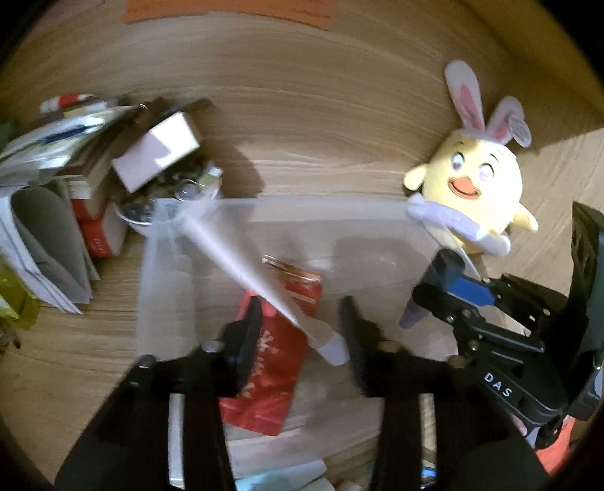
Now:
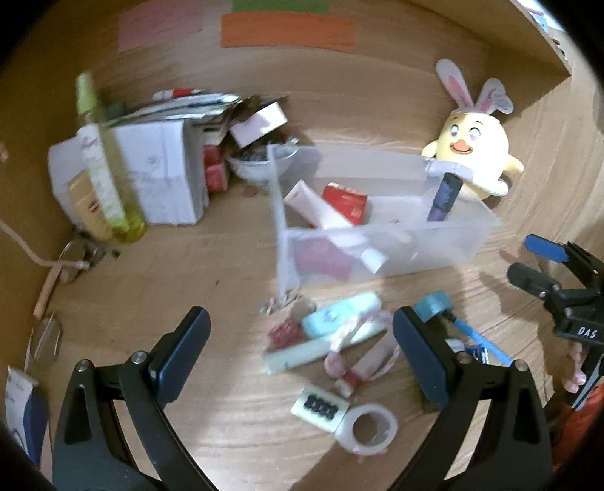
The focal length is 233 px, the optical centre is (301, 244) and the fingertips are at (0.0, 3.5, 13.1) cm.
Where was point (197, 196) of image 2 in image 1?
[76, 273]
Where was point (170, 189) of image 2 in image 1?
[23, 280]
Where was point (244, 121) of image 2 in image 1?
[132, 150]
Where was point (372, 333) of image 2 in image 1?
out of view
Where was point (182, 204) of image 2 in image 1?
[47, 296]
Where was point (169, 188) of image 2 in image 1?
[22, 279]
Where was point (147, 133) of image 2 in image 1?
out of view
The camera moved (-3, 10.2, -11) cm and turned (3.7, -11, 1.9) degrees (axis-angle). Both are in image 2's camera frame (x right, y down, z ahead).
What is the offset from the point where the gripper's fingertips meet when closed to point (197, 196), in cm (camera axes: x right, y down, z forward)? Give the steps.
Same point in image 1: (76, 273)
Lens distortion: too large to triangulate
Depth by eye ~ 25.9 cm
Right of the camera ~ -12.7 cm
Down from the camera ~ -5.8 cm
Offset = (right, down, depth) - fingertips = (-12.7, -5.8, 25.9) - (0.0, 3.5, 13.1) = (-12.7, -9.3, 12.8) cm
Would closing now pinch that exact spot? no
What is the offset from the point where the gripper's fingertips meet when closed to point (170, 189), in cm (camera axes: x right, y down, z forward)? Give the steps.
Same point in image 1: (23, 280)
Lens distortion: too large to triangulate
Depth by eye ~ 22.7 cm
Right of the camera ~ -14.8 cm
Down from the camera ~ -6.3 cm
Offset = (right, down, depth) - fingertips = (-14.8, -6.3, 22.7) - (0.0, 3.5, 13.1) = (-14.8, -9.8, 9.6) cm
Would closing now pinch that exact spot? no
